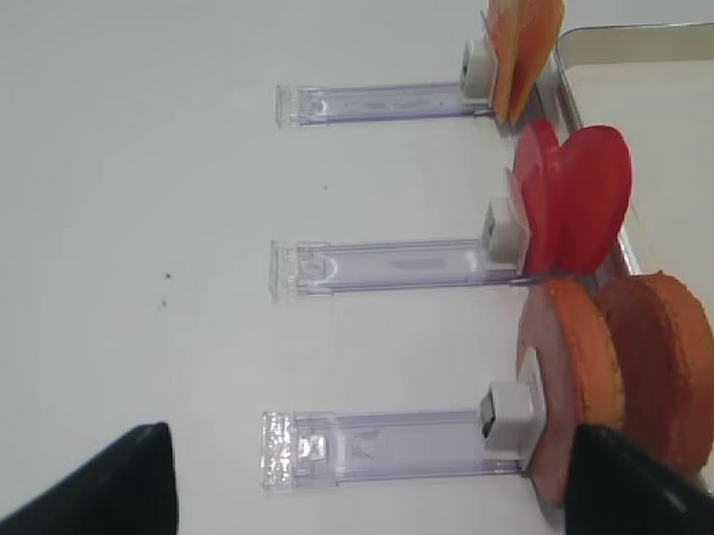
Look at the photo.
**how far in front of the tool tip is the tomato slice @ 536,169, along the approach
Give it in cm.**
24.0 cm.

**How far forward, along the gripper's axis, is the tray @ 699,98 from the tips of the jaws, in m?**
0.381 m.

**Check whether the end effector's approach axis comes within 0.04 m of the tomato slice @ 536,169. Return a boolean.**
False

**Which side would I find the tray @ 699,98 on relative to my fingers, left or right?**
Right.

